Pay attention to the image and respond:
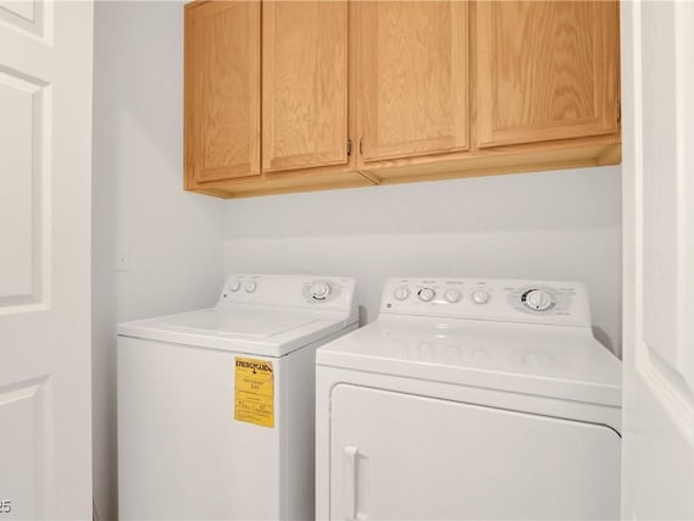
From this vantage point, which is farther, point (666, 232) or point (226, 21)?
point (226, 21)

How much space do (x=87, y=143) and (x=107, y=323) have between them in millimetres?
720

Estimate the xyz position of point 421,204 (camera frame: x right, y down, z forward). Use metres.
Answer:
(0.33, -0.25, 1.66)

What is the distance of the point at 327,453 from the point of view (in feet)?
3.33

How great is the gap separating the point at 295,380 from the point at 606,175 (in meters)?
1.35

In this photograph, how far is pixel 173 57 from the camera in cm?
170

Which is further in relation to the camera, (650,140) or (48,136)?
(48,136)

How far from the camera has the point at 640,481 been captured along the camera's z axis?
18.4 inches

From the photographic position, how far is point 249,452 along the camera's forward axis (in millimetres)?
1086

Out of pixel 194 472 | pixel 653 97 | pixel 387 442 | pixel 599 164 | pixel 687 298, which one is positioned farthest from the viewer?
pixel 599 164

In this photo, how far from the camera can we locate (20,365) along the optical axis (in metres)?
0.91

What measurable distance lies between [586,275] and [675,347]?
1222 mm

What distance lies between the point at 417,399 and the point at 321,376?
27cm

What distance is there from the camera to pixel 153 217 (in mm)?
1608

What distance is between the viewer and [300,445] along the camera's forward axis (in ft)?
3.73

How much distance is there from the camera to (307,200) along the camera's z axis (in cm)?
185

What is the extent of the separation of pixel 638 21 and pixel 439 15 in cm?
96

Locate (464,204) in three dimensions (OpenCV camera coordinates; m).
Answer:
(0.50, -0.24, 1.60)

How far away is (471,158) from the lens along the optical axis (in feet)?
4.24

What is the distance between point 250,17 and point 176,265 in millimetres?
1161

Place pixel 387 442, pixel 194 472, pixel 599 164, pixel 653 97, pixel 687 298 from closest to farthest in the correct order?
pixel 687 298 < pixel 653 97 < pixel 387 442 < pixel 194 472 < pixel 599 164

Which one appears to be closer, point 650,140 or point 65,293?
point 650,140

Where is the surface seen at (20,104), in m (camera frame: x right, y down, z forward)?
(-0.86, -0.41, 0.92)
